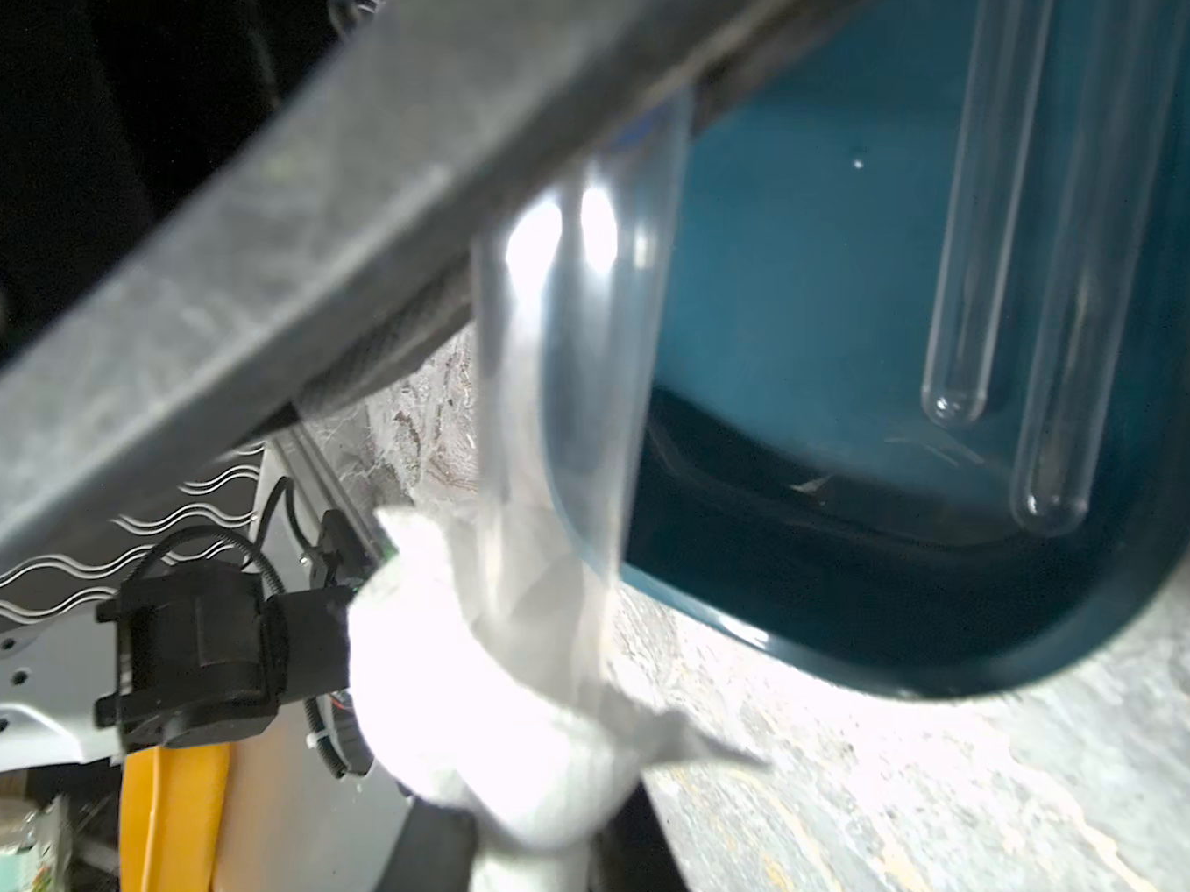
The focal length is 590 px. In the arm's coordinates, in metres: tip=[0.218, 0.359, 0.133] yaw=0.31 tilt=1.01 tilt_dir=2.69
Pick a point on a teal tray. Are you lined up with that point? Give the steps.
Teal tray: at (929, 674)
Spot straight below the gripper: (859, 626)
Error right in the picture ≈ 0.038 m
Error up in the picture ≈ 0.006 m (as if seen from straight overhead; perspective puts the point's pixel below the landing spot)
Picture right, in the arm's axes = (cos(yaw), sin(yaw)) = (cos(0.31), sin(0.31)) = (0.952, 0.305)
Picture up, in the arm's axes = (-sin(yaw), cos(yaw)) = (-0.305, 0.952)
Move = error right × picture right + error up × picture up = 0.038 × (0.952, 0.305) + 0.006 × (-0.305, 0.952) = (0.034, 0.017) m
New position = tip + move = (0.218, 0.359) + (0.034, 0.017) = (0.252, 0.376) m
Distance to move = √(0.034² + 0.017²) = 0.038 m
Lined up (within 0.02 m)? 0.038 ≥ 0.02, so no
